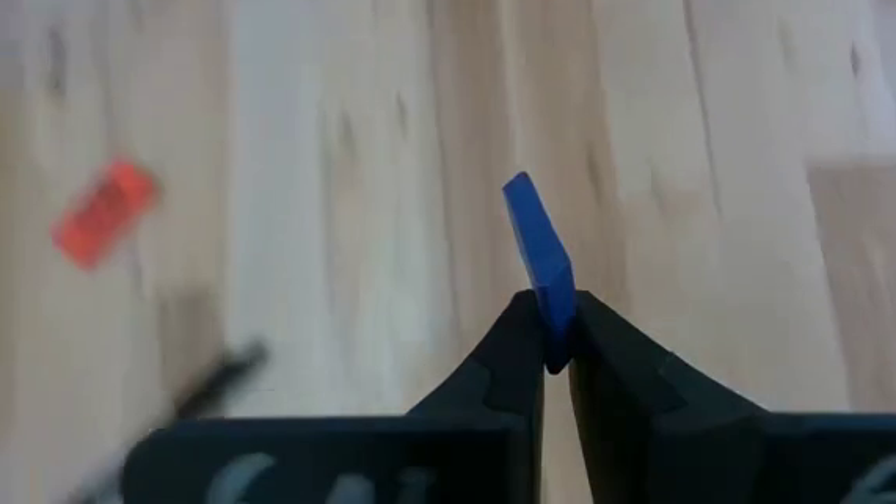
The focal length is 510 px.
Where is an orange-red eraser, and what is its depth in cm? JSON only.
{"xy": [98, 222], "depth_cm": 21.8}
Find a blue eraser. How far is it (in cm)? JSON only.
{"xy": [543, 253], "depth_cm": 10.4}
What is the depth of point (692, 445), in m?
0.048
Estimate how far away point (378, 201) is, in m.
0.224
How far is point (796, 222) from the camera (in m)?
0.218
